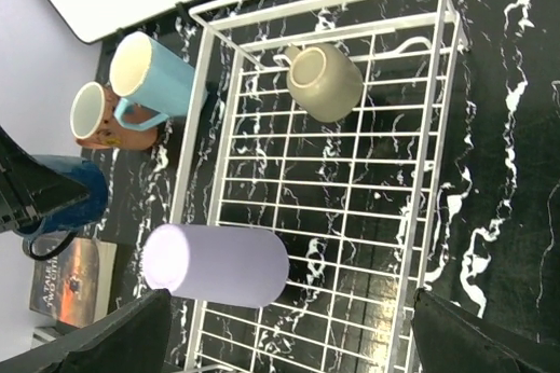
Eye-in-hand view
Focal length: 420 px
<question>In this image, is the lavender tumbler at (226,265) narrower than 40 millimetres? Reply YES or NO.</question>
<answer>NO</answer>
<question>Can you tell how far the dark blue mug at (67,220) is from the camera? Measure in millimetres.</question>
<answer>461 millimetres</answer>
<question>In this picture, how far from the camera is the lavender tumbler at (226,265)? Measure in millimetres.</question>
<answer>375 millimetres</answer>
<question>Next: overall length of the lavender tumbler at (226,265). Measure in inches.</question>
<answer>5.6 inches</answer>
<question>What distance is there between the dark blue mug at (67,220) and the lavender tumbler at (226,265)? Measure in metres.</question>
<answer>0.213 metres</answer>
